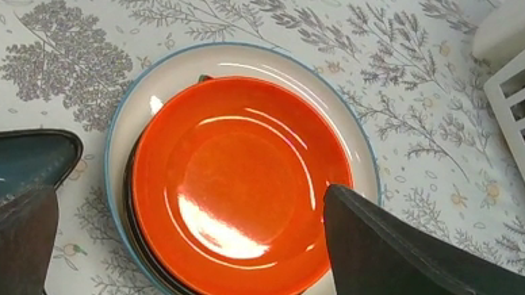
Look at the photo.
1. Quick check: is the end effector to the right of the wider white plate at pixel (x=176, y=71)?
yes
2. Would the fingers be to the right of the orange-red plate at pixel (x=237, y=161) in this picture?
no
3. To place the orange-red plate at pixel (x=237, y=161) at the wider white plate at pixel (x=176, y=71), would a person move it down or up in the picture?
up
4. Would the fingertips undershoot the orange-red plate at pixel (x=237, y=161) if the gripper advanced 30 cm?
no
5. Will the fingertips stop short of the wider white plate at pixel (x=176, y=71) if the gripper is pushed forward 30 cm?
no
